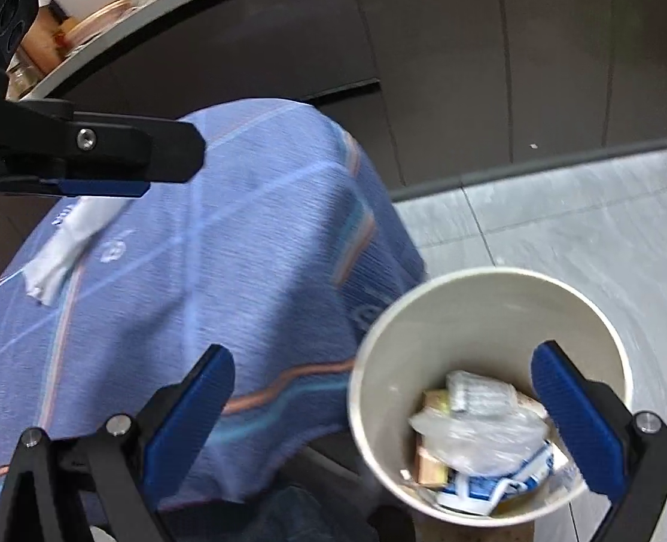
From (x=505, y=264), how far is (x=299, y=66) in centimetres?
68.9

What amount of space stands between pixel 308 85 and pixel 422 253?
0.51 metres

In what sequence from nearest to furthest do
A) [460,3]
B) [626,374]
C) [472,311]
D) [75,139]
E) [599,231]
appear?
[75,139]
[626,374]
[472,311]
[460,3]
[599,231]

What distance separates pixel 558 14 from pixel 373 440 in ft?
3.17

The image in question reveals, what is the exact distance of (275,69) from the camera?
0.78 metres

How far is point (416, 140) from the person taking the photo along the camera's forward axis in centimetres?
92.0

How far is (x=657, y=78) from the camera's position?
2.159ft

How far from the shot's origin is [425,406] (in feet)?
1.18

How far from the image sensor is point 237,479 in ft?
0.53

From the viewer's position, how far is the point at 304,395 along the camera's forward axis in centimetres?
22.7

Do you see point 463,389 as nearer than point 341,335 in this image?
No

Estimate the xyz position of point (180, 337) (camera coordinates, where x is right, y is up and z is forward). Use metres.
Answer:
(-0.086, -0.037, 0.191)

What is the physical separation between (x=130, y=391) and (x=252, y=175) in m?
0.19

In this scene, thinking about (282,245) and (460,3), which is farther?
(460,3)

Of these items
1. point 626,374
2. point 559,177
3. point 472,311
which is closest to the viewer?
point 626,374

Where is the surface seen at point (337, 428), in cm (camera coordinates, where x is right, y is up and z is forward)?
(0.0, -11.7, 25.7)

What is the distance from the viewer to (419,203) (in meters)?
1.05

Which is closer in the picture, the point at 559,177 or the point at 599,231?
the point at 599,231

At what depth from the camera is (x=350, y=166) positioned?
1.032ft

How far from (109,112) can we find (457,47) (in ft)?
3.13

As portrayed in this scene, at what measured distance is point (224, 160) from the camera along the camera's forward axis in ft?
1.09

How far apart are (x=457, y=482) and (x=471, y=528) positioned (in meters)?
0.13

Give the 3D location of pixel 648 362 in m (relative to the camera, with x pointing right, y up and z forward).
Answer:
(0.628, -0.208, 0.530)
